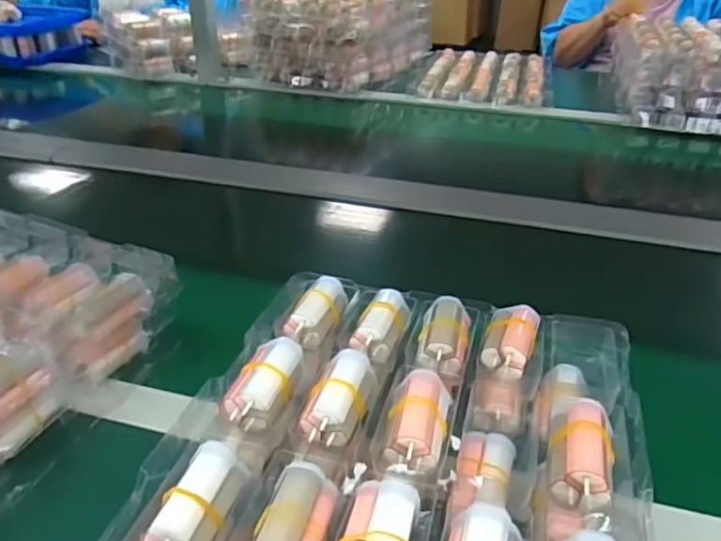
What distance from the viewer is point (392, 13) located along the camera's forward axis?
4.050ft

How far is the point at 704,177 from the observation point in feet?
3.418

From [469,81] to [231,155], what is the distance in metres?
0.526

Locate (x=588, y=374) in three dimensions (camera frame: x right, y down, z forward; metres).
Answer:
(0.178, 0.081, 0.471)

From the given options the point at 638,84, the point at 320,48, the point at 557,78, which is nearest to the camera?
the point at 638,84

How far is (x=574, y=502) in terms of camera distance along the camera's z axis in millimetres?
337

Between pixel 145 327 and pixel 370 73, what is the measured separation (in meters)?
0.852

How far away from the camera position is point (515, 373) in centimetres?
43.1

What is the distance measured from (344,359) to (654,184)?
88.3cm

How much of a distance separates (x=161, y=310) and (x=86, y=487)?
0.149 meters

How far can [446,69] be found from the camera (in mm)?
1260

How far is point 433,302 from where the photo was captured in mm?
482

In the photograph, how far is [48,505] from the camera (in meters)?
0.401

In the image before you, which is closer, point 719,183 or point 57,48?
point 719,183

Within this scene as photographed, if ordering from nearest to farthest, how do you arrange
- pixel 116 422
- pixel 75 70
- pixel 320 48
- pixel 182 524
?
1. pixel 182 524
2. pixel 116 422
3. pixel 320 48
4. pixel 75 70

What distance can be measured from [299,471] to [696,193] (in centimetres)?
99.8

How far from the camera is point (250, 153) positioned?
1302 mm

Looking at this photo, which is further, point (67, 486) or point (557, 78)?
point (557, 78)

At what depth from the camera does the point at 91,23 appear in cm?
141.1

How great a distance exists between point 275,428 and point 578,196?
3.188 feet

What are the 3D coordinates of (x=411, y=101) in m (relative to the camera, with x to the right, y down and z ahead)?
(0.096, -0.317, 1.142)

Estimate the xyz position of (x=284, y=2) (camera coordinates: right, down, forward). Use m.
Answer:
(-0.142, -0.506, 1.151)

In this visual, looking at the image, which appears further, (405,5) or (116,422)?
(405,5)
